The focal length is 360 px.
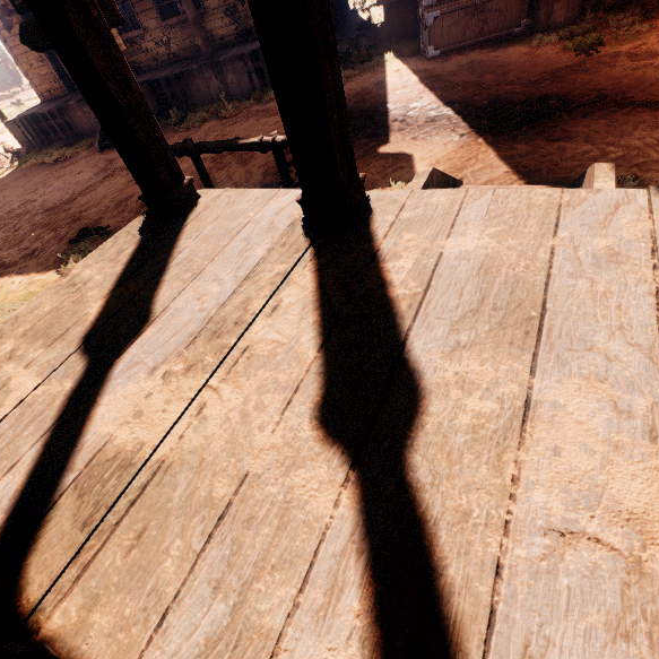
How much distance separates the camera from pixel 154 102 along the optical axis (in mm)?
9907

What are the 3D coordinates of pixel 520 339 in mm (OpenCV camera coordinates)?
(782, 41, 1515)

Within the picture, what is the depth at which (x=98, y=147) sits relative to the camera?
931cm

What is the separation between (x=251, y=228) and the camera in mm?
2665

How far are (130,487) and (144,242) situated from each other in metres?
2.13

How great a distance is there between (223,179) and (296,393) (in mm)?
5674

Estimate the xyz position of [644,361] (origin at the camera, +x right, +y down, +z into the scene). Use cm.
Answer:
(113, 11, 134)

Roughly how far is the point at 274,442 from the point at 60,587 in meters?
0.87

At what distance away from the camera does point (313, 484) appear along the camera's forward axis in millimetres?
1281

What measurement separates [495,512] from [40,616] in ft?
5.00

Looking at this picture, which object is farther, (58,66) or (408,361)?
(58,66)

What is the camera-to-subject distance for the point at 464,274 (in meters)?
1.85

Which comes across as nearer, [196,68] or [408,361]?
[408,361]

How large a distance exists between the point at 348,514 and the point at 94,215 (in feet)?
23.6

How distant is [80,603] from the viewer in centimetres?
119

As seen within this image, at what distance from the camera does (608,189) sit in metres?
2.06

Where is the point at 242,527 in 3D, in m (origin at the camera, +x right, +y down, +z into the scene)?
(-0.30, 0.68, 1.24)

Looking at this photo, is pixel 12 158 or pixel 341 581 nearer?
pixel 341 581

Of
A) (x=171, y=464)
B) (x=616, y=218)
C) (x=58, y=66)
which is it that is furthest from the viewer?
(x=58, y=66)

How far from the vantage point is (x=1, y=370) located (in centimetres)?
214

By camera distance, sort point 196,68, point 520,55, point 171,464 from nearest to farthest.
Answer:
point 171,464 < point 520,55 < point 196,68

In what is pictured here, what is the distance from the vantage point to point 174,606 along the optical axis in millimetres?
1122

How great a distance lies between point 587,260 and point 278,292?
155 cm
